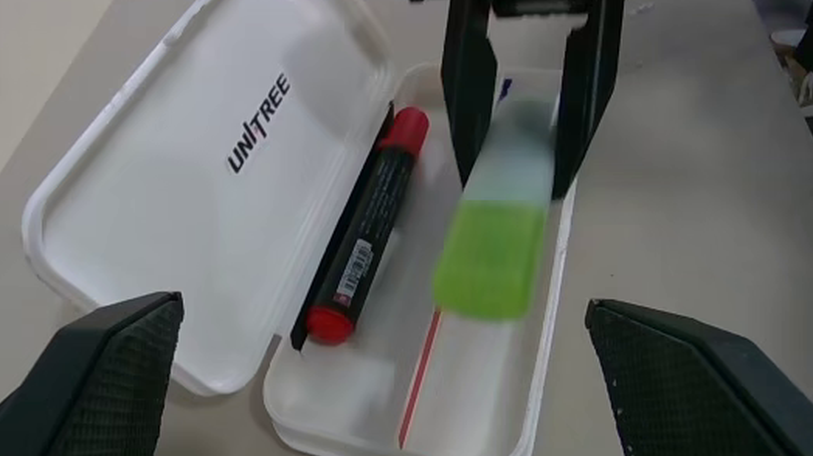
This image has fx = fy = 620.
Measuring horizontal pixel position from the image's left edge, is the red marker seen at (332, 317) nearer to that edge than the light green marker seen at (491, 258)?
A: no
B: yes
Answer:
B
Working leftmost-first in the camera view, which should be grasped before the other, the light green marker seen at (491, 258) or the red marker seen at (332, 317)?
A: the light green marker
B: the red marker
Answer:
B
